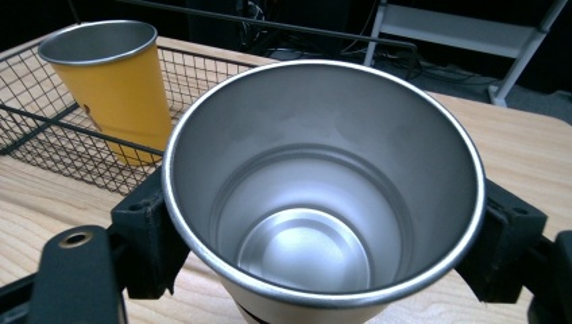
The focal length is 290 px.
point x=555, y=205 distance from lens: 275 millimeters.
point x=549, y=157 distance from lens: 325 millimeters.
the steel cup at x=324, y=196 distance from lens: 120 millimeters.
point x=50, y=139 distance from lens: 311 millimeters.
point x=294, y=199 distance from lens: 121 millimeters.
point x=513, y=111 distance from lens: 388 millimeters.
